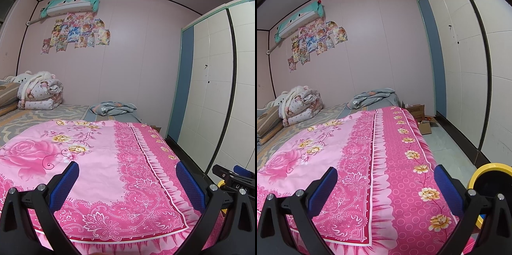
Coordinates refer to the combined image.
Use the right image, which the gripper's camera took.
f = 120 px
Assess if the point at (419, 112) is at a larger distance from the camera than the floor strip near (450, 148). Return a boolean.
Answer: True
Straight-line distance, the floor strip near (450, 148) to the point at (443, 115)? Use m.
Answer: ~0.569m
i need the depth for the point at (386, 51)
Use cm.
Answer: ~148.7cm
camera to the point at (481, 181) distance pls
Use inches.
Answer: ~11.8in
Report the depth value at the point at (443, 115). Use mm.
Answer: ~1582mm
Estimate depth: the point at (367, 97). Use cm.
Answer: ~133.5cm
